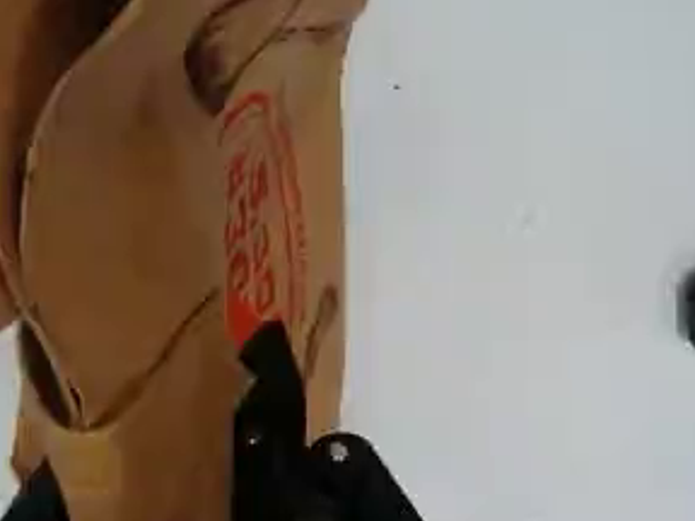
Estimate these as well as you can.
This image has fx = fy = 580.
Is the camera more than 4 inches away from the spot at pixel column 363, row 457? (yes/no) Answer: Yes
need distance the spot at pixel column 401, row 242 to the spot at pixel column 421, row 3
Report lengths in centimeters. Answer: 17.1 centimeters
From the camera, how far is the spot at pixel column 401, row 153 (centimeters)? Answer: 43.5 centimeters
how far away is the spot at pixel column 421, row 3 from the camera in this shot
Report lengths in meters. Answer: 0.405 meters
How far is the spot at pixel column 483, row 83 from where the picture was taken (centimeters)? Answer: 43.5 centimeters
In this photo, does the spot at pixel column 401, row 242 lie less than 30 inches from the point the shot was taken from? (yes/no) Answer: Yes
